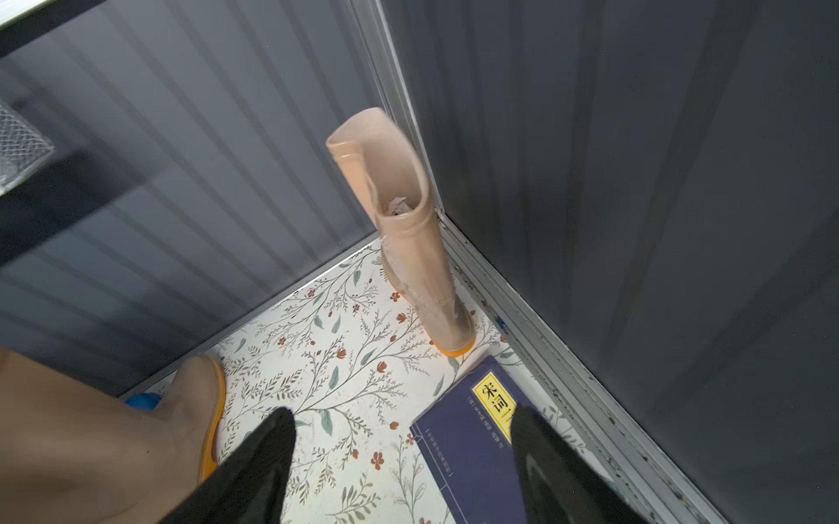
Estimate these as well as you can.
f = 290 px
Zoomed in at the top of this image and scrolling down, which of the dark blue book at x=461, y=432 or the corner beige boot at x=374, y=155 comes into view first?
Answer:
the corner beige boot
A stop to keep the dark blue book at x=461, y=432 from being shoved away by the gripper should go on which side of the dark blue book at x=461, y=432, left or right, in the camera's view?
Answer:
right
